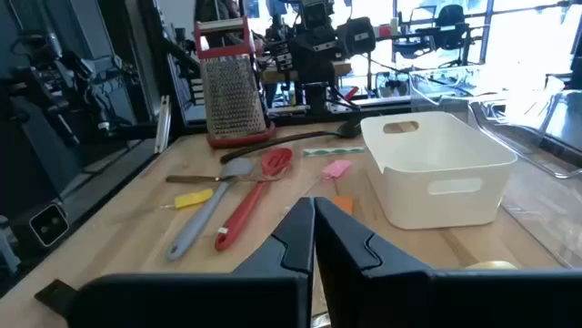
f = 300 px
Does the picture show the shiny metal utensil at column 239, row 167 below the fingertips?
no
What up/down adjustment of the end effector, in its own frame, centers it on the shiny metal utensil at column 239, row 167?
down: 14.0 centimetres
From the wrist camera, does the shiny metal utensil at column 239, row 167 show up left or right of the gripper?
left
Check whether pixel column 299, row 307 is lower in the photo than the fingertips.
yes
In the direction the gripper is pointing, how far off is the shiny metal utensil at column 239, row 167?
39.8 centimetres
